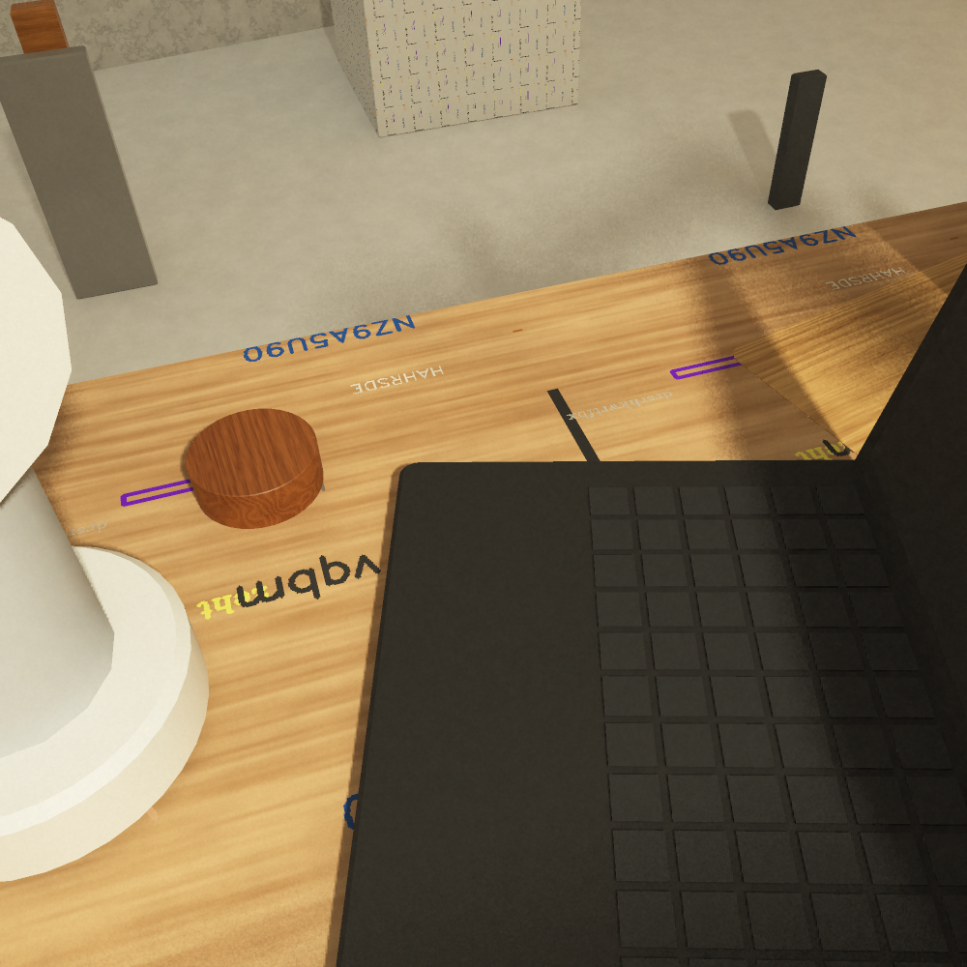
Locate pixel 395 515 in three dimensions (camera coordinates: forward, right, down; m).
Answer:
(0.407, -0.037, 0.014)

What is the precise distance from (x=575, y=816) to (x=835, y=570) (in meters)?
0.146

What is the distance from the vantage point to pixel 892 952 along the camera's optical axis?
10.83 inches

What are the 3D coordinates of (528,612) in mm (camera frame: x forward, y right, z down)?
(366, 17, 49)

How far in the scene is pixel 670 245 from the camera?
6.751 feet

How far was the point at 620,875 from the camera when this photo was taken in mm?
293

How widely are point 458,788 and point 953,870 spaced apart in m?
0.152

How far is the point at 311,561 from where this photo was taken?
1.326 ft

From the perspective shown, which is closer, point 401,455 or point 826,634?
point 826,634

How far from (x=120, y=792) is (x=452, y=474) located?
183 mm

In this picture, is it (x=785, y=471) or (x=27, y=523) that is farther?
(x=785, y=471)

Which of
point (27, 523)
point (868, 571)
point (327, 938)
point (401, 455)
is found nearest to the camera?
point (27, 523)

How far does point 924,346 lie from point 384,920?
0.284m

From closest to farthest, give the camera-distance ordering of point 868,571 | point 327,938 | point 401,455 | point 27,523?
point 27,523, point 327,938, point 868,571, point 401,455

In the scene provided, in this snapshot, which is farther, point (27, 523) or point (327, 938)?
point (327, 938)

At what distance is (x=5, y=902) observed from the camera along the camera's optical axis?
12.06 inches

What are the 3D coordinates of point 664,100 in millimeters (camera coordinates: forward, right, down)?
(2576, 481, -1018)

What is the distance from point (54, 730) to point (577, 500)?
214 millimetres

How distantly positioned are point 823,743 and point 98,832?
0.778ft

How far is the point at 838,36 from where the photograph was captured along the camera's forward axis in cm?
284.9

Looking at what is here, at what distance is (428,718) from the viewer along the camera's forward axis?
335 mm

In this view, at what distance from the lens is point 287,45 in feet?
9.662

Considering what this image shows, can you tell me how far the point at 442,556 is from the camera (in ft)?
1.272
